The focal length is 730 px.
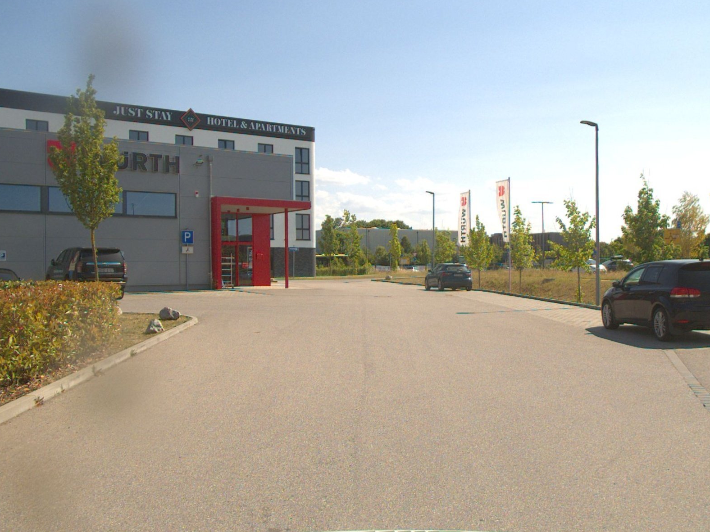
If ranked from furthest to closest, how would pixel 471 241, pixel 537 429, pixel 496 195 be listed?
pixel 471 241, pixel 496 195, pixel 537 429

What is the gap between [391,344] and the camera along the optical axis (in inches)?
516

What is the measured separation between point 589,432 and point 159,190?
101ft

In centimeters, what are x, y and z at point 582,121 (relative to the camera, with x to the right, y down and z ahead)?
(767, -464, 2432)

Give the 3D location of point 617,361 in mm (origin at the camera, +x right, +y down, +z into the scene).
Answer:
(3934, 1371, 10812)

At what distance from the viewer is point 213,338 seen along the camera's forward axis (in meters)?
14.5

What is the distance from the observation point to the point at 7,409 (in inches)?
280

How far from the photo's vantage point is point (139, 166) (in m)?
34.2

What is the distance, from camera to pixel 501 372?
985 cm

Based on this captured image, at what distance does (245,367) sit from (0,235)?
2464 centimetres

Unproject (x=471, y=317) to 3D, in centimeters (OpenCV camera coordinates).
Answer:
(306, 129, 1900)

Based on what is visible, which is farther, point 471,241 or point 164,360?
point 471,241

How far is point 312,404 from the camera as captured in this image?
7719 millimetres

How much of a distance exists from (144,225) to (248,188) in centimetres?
567

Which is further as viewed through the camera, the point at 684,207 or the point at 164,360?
the point at 684,207

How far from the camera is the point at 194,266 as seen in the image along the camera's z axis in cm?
3571

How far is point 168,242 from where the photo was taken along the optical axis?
1380 inches

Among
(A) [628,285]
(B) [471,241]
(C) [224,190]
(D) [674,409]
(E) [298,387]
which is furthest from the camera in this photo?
(B) [471,241]

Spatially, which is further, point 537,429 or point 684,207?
point 684,207

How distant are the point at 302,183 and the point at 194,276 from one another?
38832 mm

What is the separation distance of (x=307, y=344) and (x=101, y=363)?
13.3ft

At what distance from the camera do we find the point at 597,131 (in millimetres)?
24288

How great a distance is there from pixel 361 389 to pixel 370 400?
67cm
